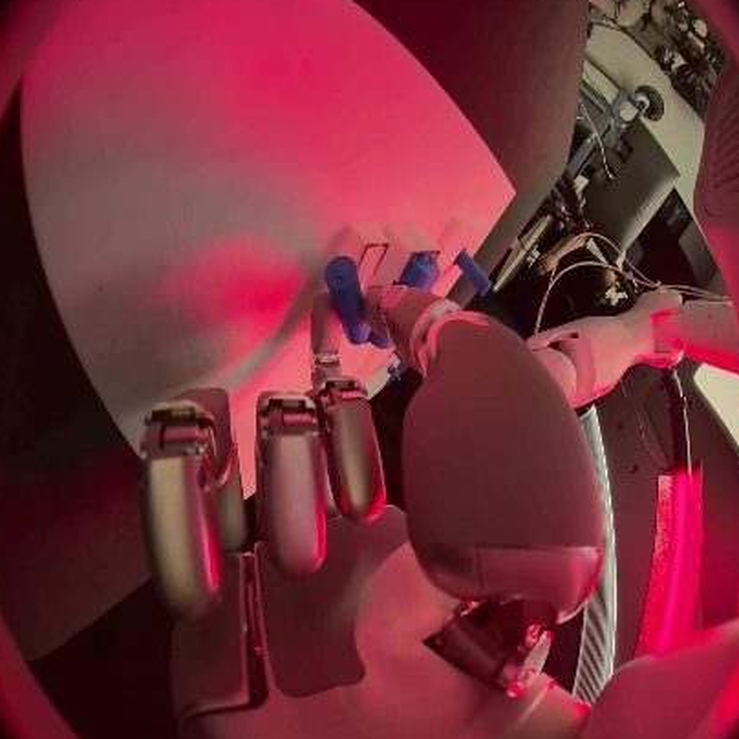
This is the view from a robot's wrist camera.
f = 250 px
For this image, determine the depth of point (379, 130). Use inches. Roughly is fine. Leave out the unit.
3
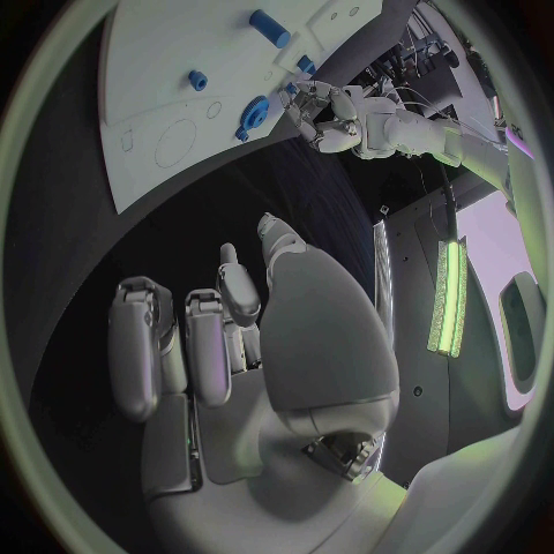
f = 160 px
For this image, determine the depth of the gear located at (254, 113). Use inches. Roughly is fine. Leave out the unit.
8
